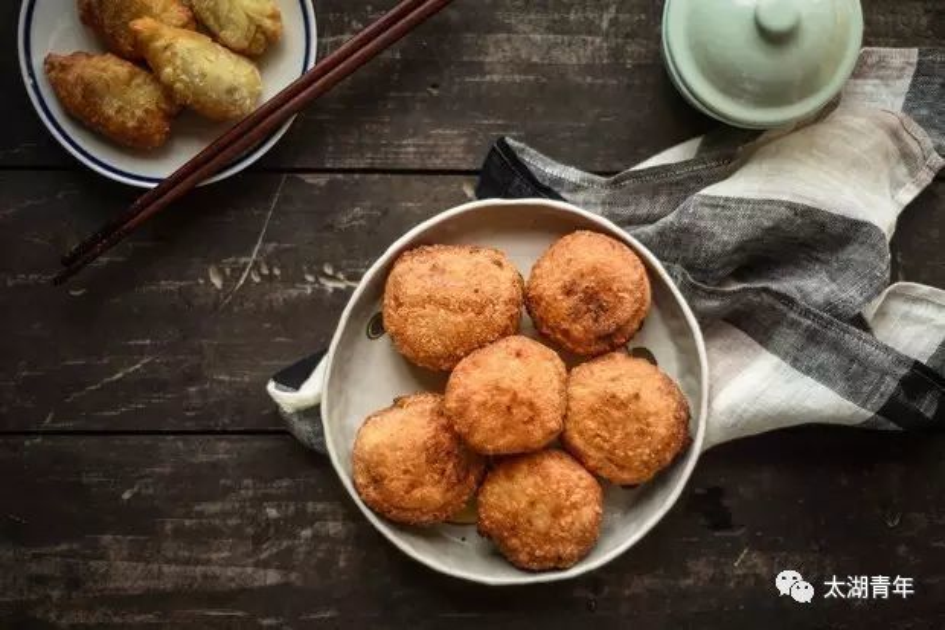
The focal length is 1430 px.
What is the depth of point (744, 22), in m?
0.697
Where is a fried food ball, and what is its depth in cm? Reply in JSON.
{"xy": [450, 302], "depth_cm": 69.0}
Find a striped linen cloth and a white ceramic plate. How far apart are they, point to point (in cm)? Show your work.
Striped linen cloth: pixel (772, 255), depth: about 75.8 cm
White ceramic plate: pixel (394, 377), depth: about 73.3 cm
Offset across the image: about 20.9 cm
Depth offset = 75.8 - 73.3 = 2.5 cm
Distance = sqrt(offset across the image^2 + depth offset^2) = sqrt(20.9^2 + 2.5^2) = 21.0 cm
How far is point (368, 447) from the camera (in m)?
0.691
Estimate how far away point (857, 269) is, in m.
0.744
